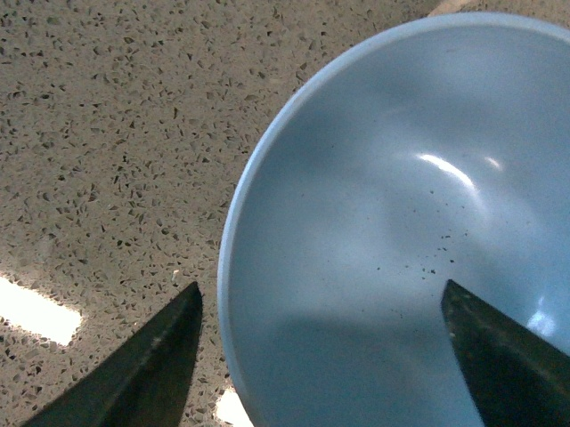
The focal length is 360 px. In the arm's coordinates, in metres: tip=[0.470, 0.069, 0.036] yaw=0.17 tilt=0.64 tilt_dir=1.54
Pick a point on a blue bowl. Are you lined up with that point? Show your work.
Blue bowl: at (411, 173)
Spot straight below the gripper: (298, 286)
Gap right in the image: about 0.042 m
Gap up in the image: about 0.044 m
Image right, in the arm's axes = (cos(yaw), sin(yaw)) = (cos(0.17), sin(0.17)) = (0.986, 0.169)
Image up, in the arm's axes = (-sin(yaw), cos(yaw)) = (-0.169, 0.986)
Move = gap right * image right + gap up * image up = 0.042 * (0.986, 0.169) + 0.044 * (-0.169, 0.986) = (0.034, 0.050) m
Target = tip + move = (0.470, 0.069) + (0.034, 0.050) = (0.504, 0.119) m
Length of the move = sqrt(0.034^2 + 0.050^2) = 0.060 m
Lined up (within 0.02 m)? 0.060 >= 0.02, so no
